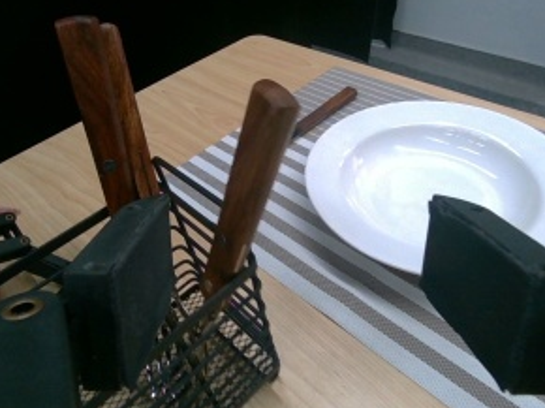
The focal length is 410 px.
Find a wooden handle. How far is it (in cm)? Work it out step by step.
Pixel: (249, 185)
Edges: (226, 184), (268, 195)
Size in pixels = √((268 − 226)² + (195 − 184)²) = 43 px
Real size ≈ 1.5 cm
Distance = focal length × real size ÷ size in pixels = 410 × 1.5 ÷ 43 = 14.3 cm
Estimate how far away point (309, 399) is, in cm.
24.6
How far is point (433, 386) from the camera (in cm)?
24.2
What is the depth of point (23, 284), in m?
0.326
